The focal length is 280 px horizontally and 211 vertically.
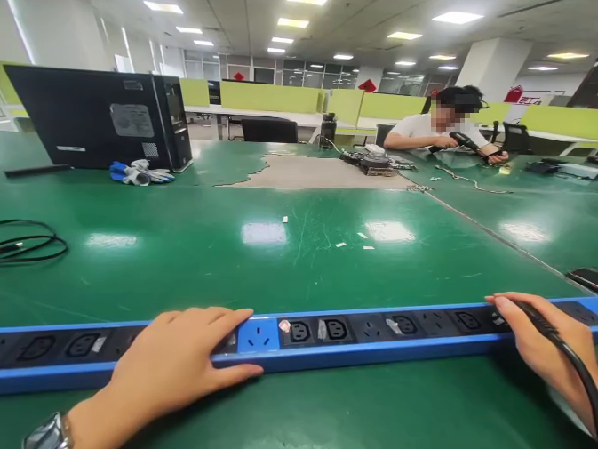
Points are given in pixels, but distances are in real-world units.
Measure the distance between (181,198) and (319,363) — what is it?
24.88 inches

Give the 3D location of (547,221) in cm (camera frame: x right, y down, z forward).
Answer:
(72.2, -1.5, 81.0)

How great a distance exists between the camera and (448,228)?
2.275ft

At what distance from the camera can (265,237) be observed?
0.58m

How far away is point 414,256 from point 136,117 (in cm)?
91.4

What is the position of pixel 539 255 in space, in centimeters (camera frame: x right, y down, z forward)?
(52.3, 8.8, 61.2)

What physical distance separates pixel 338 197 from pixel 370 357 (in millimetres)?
597

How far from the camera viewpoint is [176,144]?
0.89m

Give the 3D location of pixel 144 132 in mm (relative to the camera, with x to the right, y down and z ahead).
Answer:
(-486, -387, 859)

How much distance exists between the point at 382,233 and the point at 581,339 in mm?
379

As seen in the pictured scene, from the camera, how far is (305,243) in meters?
0.57

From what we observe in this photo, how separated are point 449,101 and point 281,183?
52.60 inches

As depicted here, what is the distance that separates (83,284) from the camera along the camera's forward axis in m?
0.42

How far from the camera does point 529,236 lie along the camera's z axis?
70.3 cm

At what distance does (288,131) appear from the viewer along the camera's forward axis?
2.02 m

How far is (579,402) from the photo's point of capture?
0.26 metres

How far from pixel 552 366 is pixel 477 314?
0.298 ft

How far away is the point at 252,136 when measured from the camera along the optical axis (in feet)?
6.50
